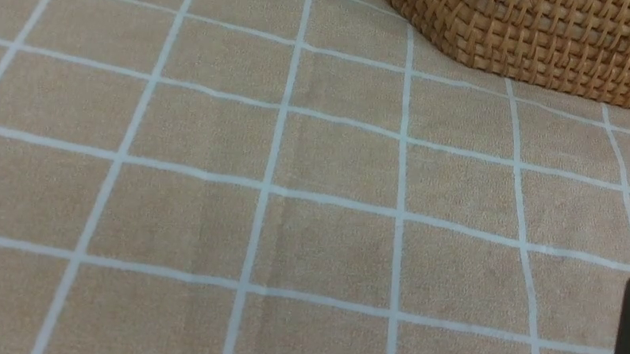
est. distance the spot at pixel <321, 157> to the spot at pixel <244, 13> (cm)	9
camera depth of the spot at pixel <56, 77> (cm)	28
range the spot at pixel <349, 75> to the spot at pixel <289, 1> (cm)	5
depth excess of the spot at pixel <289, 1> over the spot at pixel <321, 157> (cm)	7
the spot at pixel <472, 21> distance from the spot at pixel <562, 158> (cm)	8
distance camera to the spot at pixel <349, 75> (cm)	32
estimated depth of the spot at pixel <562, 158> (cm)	32
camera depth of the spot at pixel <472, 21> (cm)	32
